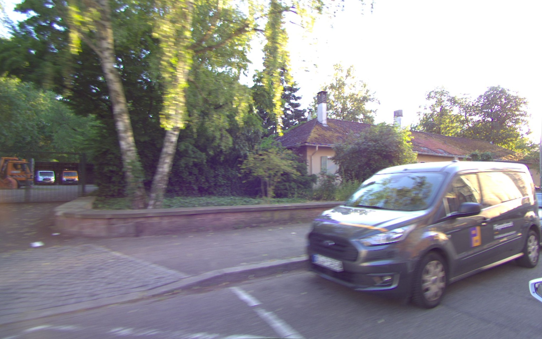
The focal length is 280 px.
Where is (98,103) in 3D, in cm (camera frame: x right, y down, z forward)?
(-913, -333, 1481)

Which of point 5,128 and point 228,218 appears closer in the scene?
point 228,218

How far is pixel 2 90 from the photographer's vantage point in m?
21.9

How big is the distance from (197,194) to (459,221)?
12.1 metres

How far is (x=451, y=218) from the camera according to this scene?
3768 millimetres

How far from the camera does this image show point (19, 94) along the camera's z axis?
21.9 metres

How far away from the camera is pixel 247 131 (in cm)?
1595

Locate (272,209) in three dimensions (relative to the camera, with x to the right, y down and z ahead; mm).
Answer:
(50, 1071, 7786)

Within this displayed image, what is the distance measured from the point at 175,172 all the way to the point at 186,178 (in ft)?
2.05

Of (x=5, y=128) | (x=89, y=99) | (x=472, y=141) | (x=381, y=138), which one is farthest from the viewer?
(x=472, y=141)

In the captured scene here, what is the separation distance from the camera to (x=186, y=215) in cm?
660

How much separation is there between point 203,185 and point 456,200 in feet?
38.5

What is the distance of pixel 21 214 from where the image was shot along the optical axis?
8258mm

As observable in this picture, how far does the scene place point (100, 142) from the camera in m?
12.0

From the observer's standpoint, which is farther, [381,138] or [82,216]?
[381,138]

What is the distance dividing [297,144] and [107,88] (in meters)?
12.0

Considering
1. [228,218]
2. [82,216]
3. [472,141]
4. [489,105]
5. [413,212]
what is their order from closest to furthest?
1. [413,212]
2. [82,216]
3. [228,218]
4. [472,141]
5. [489,105]

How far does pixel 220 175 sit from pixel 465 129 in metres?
42.8

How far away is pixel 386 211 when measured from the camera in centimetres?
374

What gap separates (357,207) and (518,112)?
47.8 meters

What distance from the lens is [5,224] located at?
22.4 ft

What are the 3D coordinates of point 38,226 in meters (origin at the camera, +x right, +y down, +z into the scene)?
(-5.56, 1.30, 6.68)

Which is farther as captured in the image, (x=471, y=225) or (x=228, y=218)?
(x=228, y=218)
